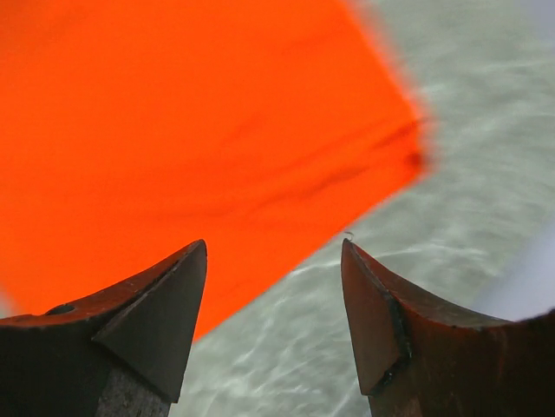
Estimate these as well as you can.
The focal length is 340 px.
Input: For the surface at (466, 183) and the surface at (171, 377), how much farther from the camera is the first?
(A) 7.1 inches
(B) 11.1 inches
(C) 4.6 inches
Output: (B) 11.1 inches
Input: So how far away from us is the surface at (349, 181) in this picture?
(A) 14.2 inches
(B) 31.2 inches
(C) 3.0 inches
(D) 6.5 inches
Output: (A) 14.2 inches
Input: Depth estimate for the surface at (131, 315), please.
(A) 3.1 inches
(B) 1.5 inches
Output: (A) 3.1 inches
Input: Quick check: how far is the surface at (171, 377) from the surface at (18, 246)?
(A) 5.6 inches
(B) 11.6 inches
(C) 24.0 inches
Output: (B) 11.6 inches
Input: How far do you reckon the surface at (329, 180) is from the surface at (93, 37)?
(A) 5.3 inches
(B) 2.8 inches
(C) 19.5 inches
(D) 10.2 inches
Output: (D) 10.2 inches
